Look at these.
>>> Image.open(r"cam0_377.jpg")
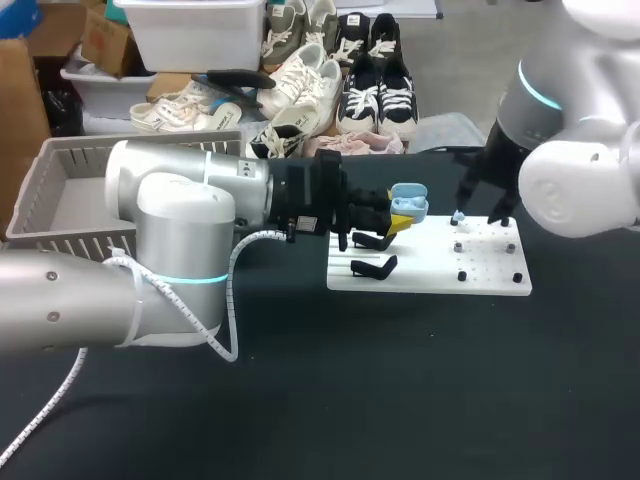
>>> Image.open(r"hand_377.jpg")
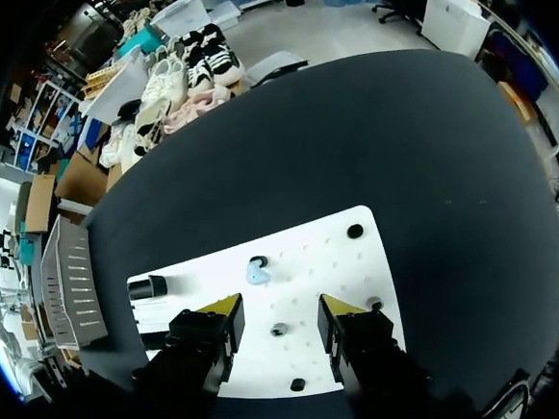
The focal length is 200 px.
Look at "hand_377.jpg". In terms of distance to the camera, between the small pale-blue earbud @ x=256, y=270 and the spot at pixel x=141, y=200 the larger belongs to the spot at pixel x=141, y=200.
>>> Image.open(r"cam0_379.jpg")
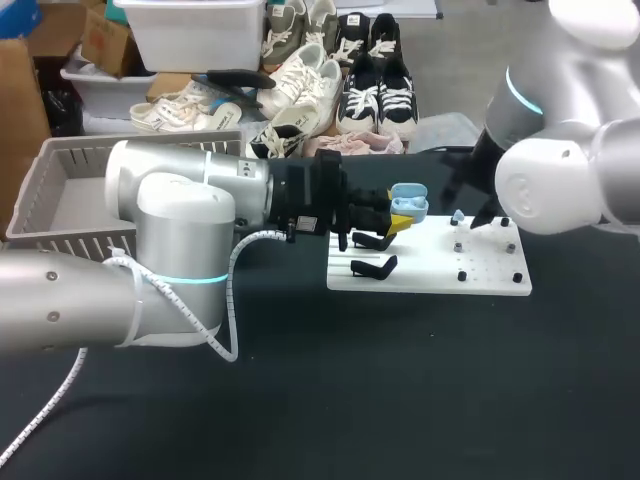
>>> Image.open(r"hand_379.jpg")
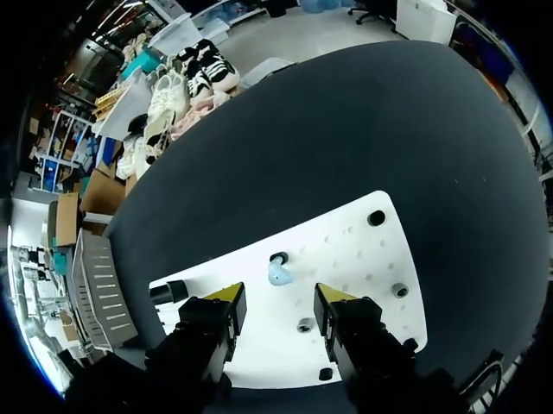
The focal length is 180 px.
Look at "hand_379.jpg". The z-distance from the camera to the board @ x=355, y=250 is 130 millimeters.
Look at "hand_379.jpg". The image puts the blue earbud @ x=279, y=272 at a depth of 112 millimeters.
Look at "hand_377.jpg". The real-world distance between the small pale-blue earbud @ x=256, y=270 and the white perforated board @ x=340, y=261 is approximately 66 millimeters.
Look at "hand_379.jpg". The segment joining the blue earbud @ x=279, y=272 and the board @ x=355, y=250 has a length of 61 millimeters.
